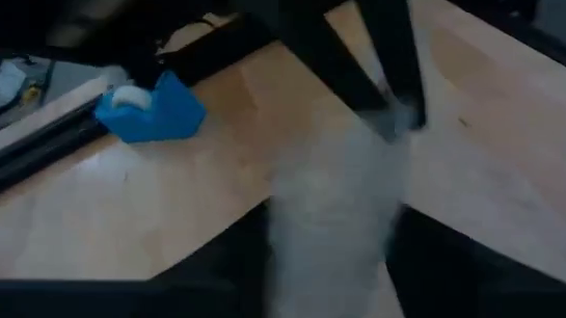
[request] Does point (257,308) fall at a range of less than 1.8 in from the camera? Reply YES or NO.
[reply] NO
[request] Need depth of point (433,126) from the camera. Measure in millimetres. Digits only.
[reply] 278
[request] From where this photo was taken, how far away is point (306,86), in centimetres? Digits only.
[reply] 36.8
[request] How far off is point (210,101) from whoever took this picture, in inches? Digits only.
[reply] 16.5
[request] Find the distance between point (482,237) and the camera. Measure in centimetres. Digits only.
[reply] 21.3
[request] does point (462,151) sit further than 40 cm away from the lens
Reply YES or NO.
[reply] NO
